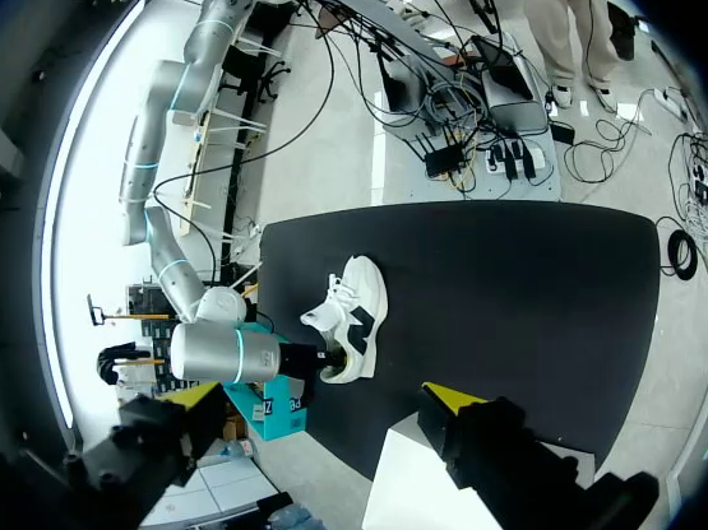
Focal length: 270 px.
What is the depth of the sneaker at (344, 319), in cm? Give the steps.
Actual size: about 17.5 cm
Endpoints: (301, 319), (383, 319)
Size in the image = 383 - 301 = 82 px
Depth = focal length * actual size / size in the image = 270 * 17.5 / 82 = 57.6 cm
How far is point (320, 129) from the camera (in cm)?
197.6
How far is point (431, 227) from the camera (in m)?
0.484
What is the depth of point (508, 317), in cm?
36.7
